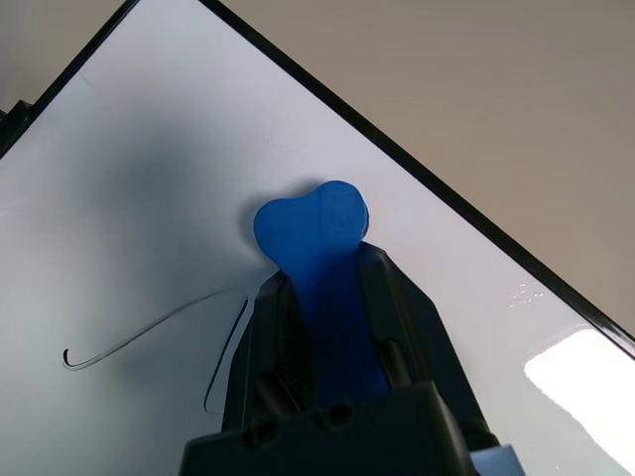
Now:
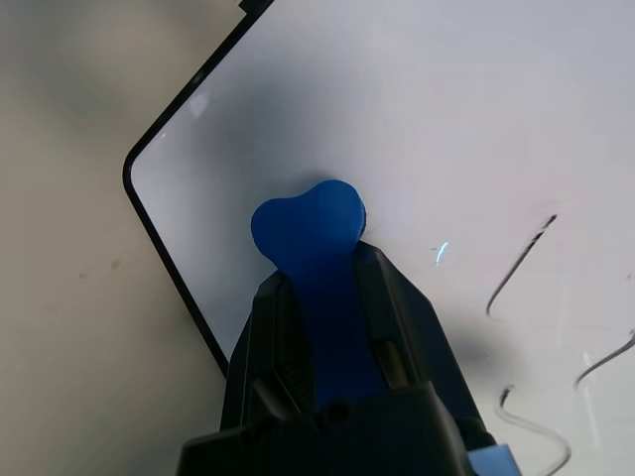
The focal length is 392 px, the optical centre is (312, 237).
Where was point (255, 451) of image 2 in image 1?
on the gripper
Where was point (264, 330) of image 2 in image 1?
on the gripper
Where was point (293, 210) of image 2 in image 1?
moved
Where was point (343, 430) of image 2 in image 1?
on the gripper
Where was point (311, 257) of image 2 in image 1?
moved
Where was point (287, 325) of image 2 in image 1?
on the gripper
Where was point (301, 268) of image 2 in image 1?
moved
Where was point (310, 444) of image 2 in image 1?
on the gripper
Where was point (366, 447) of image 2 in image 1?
on the gripper
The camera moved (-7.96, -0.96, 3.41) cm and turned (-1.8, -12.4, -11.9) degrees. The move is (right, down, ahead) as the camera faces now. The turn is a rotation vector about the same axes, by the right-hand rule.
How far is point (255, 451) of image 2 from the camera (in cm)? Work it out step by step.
Same point in image 1: it moves with the camera, so can't triangulate
Estimated depth ≈ 6.4 cm
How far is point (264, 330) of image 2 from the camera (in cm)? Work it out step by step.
Same point in image 1: it moves with the camera, so can't triangulate
Estimated depth ≈ 10.0 cm
